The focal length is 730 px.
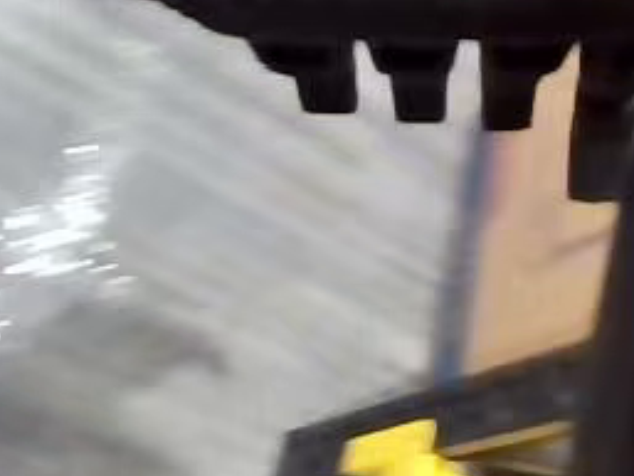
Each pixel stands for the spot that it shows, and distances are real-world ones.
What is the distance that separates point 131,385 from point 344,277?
0.869 feet

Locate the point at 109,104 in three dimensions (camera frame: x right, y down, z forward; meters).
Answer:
(-0.201, -0.133, 0.780)

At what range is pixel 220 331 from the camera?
2.531 ft

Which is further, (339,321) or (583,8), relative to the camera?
(339,321)

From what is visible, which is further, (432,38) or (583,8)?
(432,38)

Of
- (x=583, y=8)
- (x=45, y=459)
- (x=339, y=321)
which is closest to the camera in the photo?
(x=583, y=8)

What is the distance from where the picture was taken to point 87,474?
669 mm

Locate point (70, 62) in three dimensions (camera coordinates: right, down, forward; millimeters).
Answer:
(-236, -173, 771)

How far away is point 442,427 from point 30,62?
0.521 m

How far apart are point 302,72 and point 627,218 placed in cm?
8.0

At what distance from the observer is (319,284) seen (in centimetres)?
85.3

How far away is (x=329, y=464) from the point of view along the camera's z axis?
0.624 metres

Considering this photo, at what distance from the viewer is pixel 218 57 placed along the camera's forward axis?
875mm

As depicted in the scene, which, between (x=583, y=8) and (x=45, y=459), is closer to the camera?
(x=583, y=8)

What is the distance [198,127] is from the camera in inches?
32.74

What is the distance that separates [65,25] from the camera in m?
0.781

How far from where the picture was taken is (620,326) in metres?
0.061

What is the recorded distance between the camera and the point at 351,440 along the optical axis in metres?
0.605

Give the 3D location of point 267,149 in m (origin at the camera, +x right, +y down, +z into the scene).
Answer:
(-0.054, -0.101, 0.873)

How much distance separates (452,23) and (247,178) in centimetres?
77.0

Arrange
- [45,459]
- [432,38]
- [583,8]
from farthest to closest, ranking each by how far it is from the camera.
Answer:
1. [45,459]
2. [432,38]
3. [583,8]

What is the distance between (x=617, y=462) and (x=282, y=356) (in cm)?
74.7

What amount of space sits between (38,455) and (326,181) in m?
0.412
